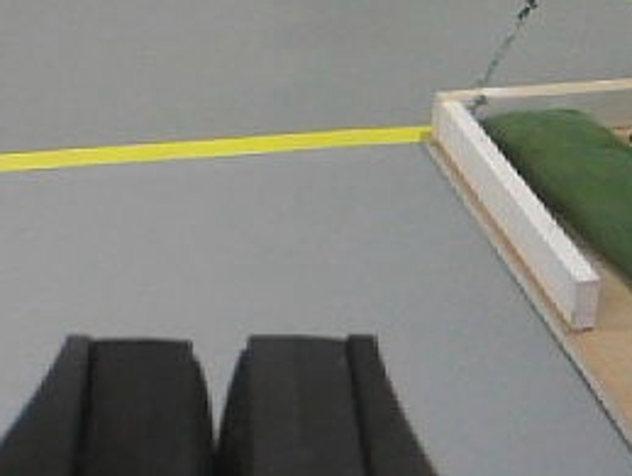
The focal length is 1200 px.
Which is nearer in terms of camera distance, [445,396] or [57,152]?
[445,396]

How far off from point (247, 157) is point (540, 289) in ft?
1.711

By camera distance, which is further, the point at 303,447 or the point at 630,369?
the point at 630,369

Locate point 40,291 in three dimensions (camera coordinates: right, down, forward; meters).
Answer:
(-0.364, 0.072, 1.586)

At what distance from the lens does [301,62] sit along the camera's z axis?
7.257ft

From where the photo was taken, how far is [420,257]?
1.708 meters

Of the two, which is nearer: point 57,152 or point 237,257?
point 237,257

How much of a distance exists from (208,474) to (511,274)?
158.8 cm

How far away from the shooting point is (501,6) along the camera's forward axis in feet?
8.144

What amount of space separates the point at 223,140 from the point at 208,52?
1.118 feet

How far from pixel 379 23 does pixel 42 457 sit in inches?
91.00

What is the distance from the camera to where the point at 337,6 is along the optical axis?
2.445 meters

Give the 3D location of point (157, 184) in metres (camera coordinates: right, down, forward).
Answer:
(-0.242, -0.080, 1.832)

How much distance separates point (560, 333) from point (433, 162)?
0.447 m

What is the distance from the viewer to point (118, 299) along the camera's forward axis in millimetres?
1587

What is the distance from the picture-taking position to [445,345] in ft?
5.092

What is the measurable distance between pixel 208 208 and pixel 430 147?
1.323 ft

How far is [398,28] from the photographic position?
7.757 ft

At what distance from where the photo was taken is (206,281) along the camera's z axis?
5.350ft

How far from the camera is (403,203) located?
1.825 metres

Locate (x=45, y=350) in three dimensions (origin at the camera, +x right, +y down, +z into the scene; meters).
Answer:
(-0.334, 0.139, 1.491)

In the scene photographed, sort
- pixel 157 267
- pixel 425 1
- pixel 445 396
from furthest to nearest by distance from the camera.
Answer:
1. pixel 425 1
2. pixel 157 267
3. pixel 445 396

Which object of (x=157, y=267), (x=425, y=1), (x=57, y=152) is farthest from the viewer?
(x=425, y=1)
